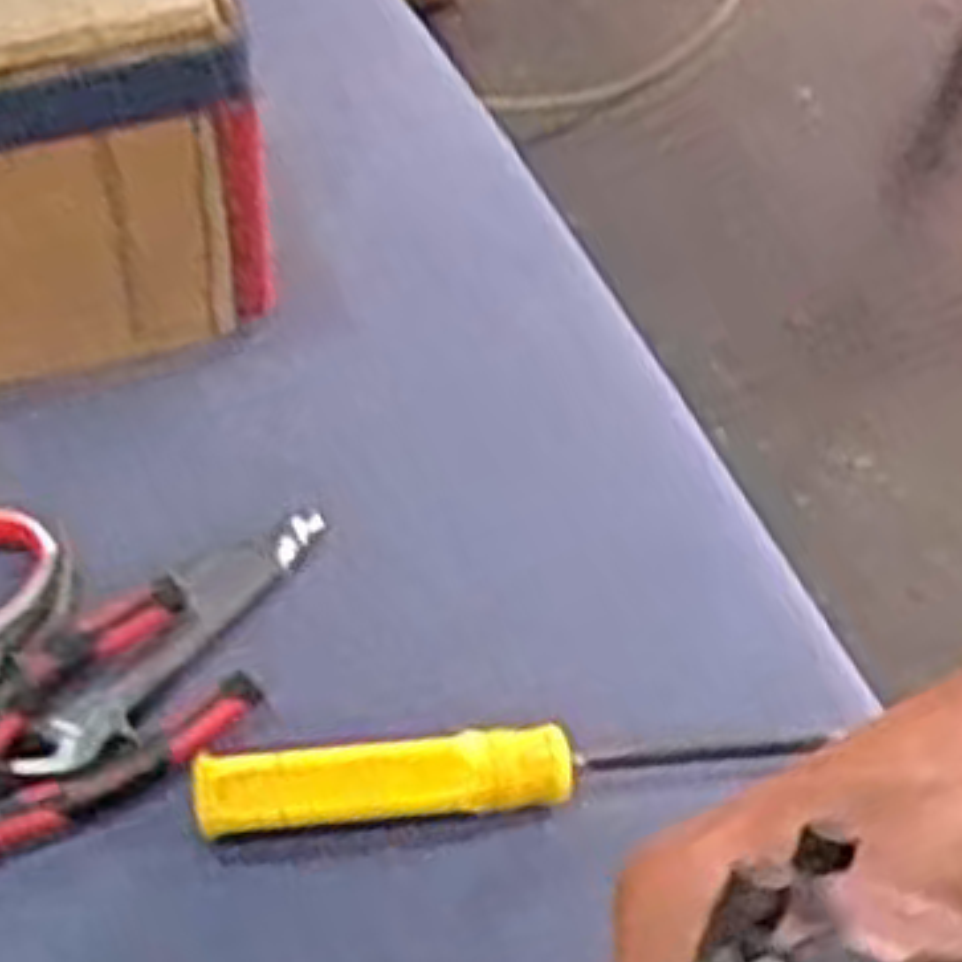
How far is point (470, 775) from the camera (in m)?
0.559
